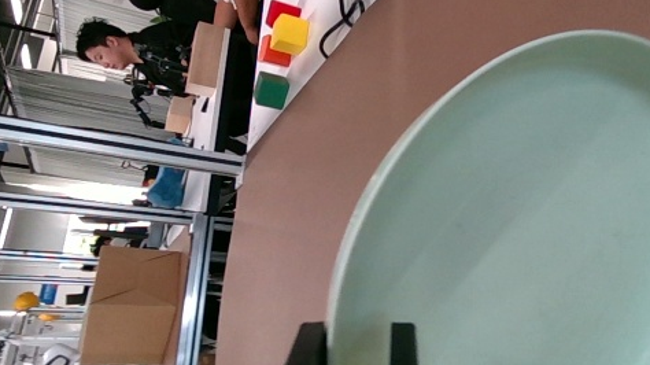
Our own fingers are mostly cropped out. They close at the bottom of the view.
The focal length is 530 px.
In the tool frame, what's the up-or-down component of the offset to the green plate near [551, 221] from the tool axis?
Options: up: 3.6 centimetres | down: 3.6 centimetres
up: 3.6 centimetres
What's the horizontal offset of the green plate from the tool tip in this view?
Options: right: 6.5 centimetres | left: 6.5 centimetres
right: 6.5 centimetres
